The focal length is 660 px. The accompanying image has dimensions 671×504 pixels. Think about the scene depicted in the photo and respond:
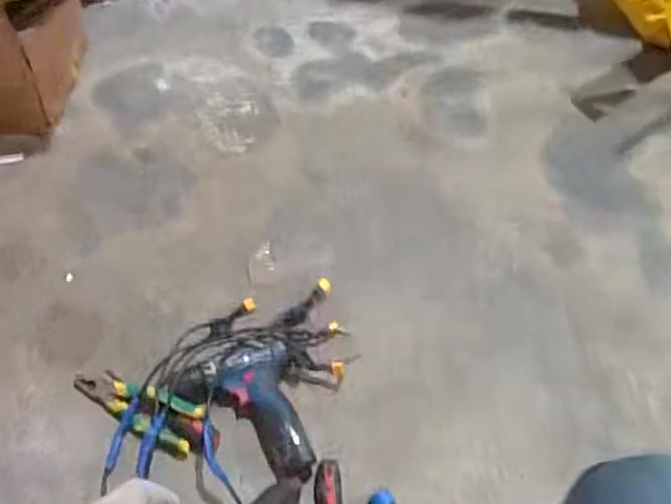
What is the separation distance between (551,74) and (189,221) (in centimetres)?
78.7

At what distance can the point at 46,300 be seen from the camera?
1016mm

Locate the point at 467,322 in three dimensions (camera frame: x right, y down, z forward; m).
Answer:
(0.200, 0.106, 1.112)

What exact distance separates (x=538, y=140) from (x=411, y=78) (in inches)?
11.08

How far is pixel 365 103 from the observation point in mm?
1352

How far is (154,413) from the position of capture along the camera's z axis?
925 millimetres

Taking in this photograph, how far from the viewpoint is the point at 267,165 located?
1227 millimetres

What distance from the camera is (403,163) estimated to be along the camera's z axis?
1267 mm

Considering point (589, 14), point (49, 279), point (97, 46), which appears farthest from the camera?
point (589, 14)

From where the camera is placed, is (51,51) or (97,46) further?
(97,46)

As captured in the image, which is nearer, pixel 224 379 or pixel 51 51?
pixel 224 379

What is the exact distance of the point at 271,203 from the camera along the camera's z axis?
118.4 centimetres

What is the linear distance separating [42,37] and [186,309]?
61.3 centimetres

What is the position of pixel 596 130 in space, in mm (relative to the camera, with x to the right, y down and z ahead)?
(479, -236, 1316)

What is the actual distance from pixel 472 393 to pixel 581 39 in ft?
2.787

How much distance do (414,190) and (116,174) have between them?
1.827 ft

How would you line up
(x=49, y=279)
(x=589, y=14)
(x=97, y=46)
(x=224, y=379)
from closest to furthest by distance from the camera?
(x=224, y=379)
(x=49, y=279)
(x=97, y=46)
(x=589, y=14)

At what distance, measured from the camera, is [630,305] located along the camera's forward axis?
1164 mm

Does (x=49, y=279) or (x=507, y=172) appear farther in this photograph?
(x=507, y=172)

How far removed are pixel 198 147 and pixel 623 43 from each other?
92.6cm

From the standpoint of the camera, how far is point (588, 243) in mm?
1234

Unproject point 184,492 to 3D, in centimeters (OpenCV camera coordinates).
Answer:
(-21.0, 32.5, 91.4)

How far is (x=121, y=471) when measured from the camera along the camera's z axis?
91.1cm
